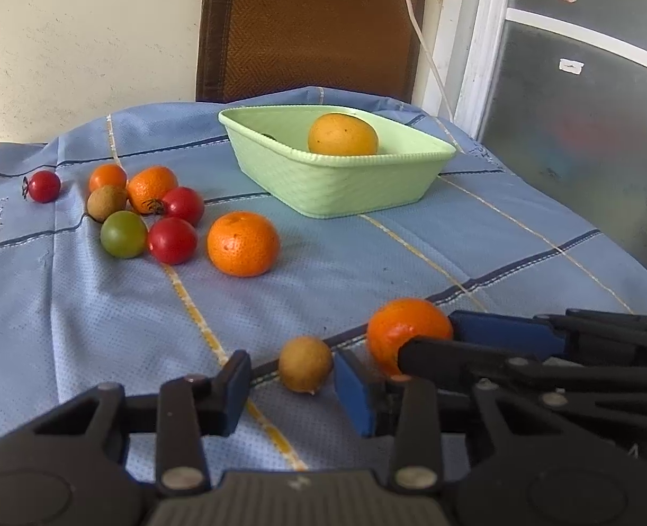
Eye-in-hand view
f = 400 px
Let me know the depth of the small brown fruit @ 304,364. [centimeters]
15.0
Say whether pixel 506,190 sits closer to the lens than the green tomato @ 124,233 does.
No
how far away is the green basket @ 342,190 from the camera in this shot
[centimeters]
27.1
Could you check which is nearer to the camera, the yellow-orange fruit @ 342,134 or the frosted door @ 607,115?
yellow-orange fruit
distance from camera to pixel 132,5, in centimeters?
35.4
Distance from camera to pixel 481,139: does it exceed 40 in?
No
